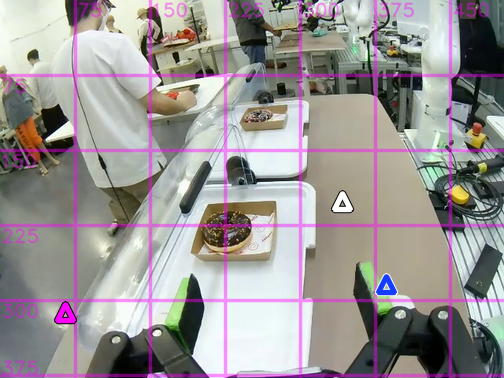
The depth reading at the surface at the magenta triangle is 146 cm.
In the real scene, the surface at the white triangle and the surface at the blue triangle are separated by 21 cm, point to point.
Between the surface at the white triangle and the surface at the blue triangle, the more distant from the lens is the surface at the white triangle.
